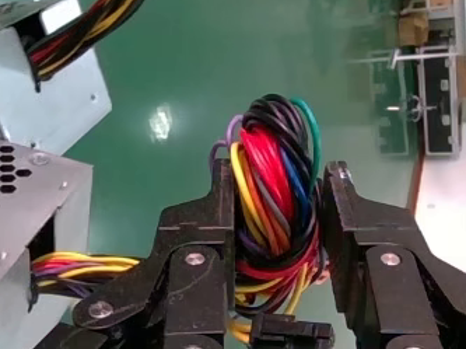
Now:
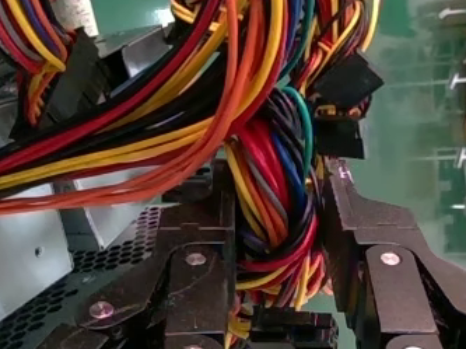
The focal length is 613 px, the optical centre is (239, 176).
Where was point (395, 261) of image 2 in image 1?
on the gripper
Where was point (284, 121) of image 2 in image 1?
moved
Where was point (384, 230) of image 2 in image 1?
on the gripper
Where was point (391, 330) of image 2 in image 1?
on the gripper
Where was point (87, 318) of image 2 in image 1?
on the gripper
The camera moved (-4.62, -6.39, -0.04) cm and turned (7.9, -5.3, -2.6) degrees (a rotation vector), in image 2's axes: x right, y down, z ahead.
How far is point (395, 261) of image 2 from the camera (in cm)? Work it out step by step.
Match in image 1: it moves with the camera, so can't triangulate
Depth ≈ 11.6 cm
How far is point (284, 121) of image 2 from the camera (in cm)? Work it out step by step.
Match in image 1: it moved, so can't triangulate
Depth ≈ 15.4 cm
